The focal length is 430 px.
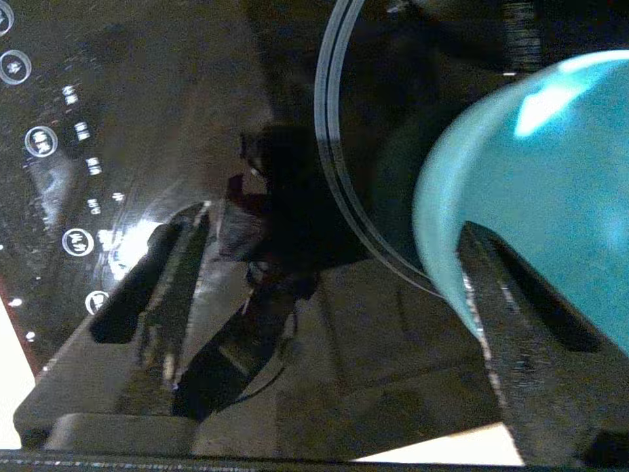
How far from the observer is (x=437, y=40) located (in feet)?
0.61

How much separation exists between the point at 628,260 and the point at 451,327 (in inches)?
3.11

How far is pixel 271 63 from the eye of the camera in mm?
181

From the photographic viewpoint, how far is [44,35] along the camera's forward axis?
17.0 cm

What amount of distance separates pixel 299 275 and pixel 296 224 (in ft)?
0.08

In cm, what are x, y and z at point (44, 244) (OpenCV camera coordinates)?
(-12.3, 0.4, 18.7)

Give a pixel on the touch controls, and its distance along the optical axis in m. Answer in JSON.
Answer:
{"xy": [40, 141], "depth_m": 0.178}

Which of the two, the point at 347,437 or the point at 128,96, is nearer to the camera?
the point at 128,96

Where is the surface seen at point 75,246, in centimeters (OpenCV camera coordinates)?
(-10.9, 0.5, 18.8)

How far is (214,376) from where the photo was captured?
208 millimetres

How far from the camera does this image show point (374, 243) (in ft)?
0.66

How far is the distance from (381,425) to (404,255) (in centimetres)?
9.2

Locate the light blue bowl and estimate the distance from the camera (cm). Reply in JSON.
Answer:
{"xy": [569, 197], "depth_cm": 19.3}

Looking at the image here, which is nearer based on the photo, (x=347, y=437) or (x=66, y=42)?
(x=66, y=42)

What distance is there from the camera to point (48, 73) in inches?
6.83

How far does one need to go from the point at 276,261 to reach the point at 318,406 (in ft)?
0.26

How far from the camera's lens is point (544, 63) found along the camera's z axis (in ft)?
0.62

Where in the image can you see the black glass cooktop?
[149, 132]

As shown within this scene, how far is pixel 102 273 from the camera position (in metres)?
0.19
